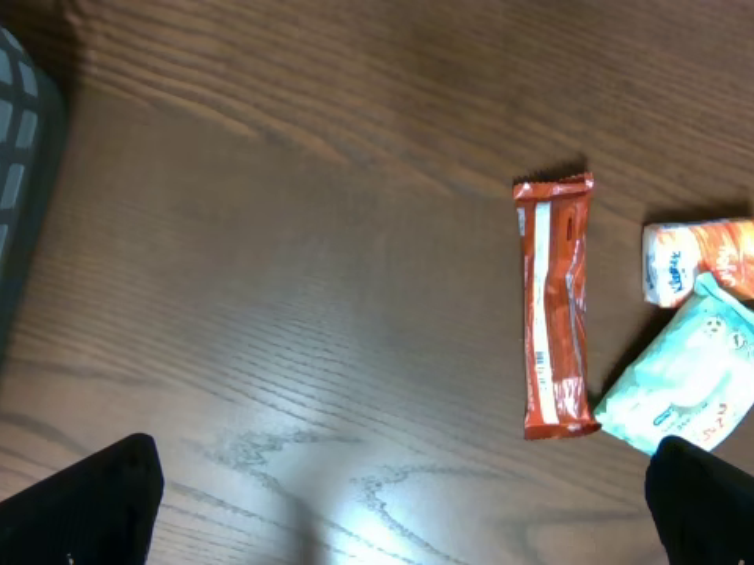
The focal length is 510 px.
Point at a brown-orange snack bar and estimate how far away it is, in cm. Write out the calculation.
Pixel: (553, 203)
Opposite edges: (553, 183), (560, 437)
Apparent span = √((560 - 553)² + (437 - 183)²) = 254 px
Real span ≈ 17.7 cm
Distance from the camera = focal length × real span / apparent span = 510 × 17.7 / 254 = 35.5 cm
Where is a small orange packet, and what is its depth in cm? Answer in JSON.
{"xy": [721, 248], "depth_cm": 32.6}
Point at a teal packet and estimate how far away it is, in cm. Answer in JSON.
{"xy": [684, 394], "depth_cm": 32.7}
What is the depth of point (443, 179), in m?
0.349
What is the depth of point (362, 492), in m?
0.367
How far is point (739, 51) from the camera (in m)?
0.346
